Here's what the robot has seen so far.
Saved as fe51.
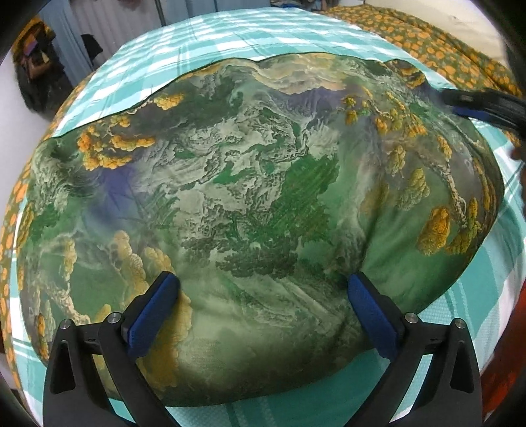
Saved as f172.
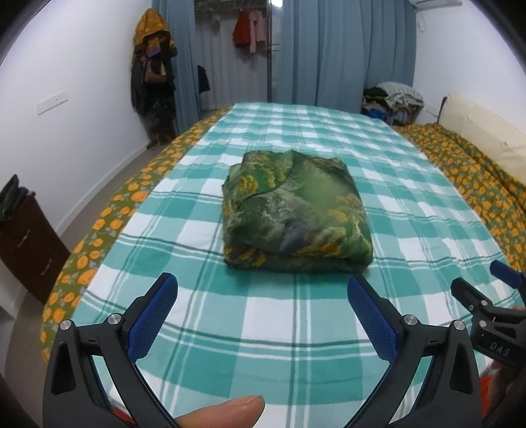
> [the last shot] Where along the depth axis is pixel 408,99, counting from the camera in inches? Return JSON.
{"value_in": 57.8}
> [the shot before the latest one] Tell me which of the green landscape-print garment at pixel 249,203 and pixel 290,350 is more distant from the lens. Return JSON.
{"value": "green landscape-print garment at pixel 249,203"}
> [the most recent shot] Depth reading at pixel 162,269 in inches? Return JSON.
{"value_in": 13.4}
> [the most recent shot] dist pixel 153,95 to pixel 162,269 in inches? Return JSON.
{"value_in": 85.6}
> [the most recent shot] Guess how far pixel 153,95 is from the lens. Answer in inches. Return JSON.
{"value_in": 65.5}
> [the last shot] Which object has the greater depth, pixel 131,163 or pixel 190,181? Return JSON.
{"value": "pixel 131,163"}
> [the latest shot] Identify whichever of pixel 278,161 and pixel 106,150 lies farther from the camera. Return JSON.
{"value": "pixel 106,150"}
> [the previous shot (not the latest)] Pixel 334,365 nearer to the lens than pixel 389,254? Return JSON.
{"value": true}
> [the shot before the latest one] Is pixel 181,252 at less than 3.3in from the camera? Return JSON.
{"value": false}
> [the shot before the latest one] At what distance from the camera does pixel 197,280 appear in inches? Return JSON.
{"value_in": 3.9}
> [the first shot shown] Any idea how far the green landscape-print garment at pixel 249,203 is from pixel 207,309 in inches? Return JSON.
{"value_in": 2.4}
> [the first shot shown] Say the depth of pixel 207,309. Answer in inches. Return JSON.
{"value_in": 3.7}
